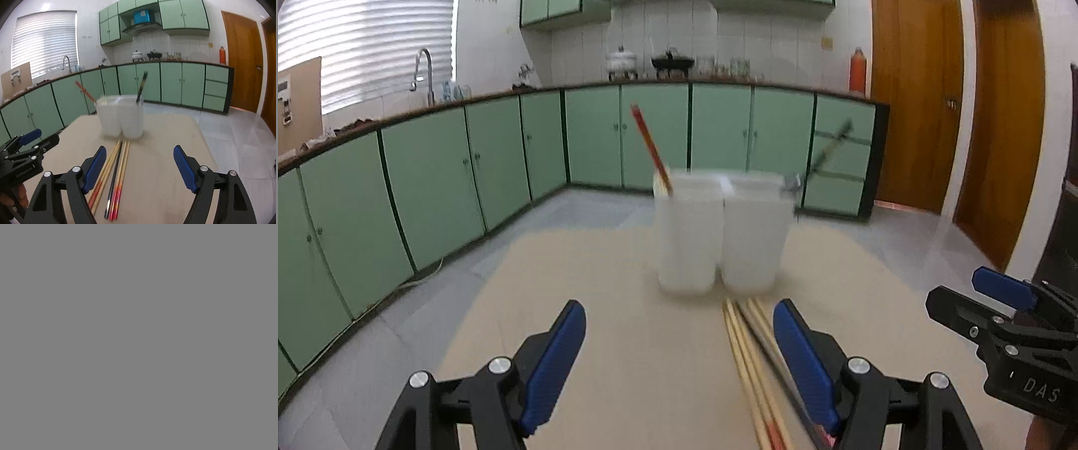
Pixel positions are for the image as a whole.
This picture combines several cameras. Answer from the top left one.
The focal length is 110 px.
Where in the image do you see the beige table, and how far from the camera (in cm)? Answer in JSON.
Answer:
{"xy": [157, 139], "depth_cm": 33.4}

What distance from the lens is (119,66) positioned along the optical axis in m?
2.095

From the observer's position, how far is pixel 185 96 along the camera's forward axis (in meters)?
1.641

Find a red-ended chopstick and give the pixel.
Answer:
(85,91)

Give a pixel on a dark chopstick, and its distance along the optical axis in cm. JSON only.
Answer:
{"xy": [142, 86], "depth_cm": 24.8}

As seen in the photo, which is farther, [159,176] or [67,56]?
[67,56]

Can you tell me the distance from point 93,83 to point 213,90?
1.911 metres

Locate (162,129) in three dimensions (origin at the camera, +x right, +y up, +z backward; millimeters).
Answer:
(86, -61, -380)

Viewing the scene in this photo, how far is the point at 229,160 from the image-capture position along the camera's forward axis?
2.151 ft

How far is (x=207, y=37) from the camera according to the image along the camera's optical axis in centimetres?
138.5

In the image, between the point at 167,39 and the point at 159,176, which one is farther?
the point at 167,39

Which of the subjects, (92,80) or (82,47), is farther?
(82,47)

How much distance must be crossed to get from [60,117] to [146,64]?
1611 mm

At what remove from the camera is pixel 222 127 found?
1119mm

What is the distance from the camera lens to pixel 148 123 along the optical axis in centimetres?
42.7

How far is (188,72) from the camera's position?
145.0 centimetres

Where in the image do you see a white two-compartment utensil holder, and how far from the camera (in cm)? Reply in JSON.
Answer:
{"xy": [121, 117], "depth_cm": 32.3}

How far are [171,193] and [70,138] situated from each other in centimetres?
39.7

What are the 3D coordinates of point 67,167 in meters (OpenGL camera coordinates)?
(-0.202, -0.154, -0.237)

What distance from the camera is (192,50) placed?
1684mm

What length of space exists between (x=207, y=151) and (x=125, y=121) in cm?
25.7
